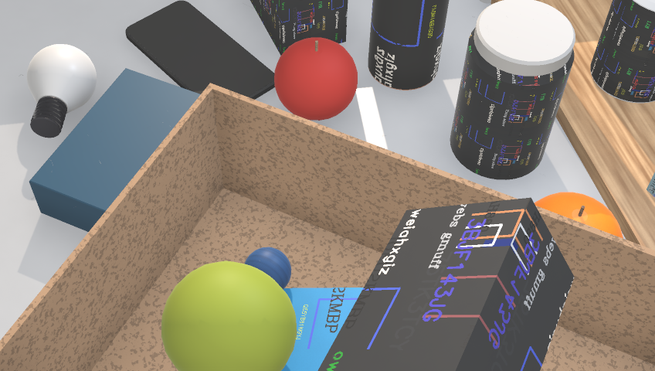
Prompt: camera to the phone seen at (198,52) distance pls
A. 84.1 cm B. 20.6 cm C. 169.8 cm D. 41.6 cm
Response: A.

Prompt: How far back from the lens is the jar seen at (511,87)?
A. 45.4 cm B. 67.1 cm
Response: B.

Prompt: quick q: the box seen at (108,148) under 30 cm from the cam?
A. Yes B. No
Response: B.

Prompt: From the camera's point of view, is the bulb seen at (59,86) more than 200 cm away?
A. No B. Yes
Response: A.

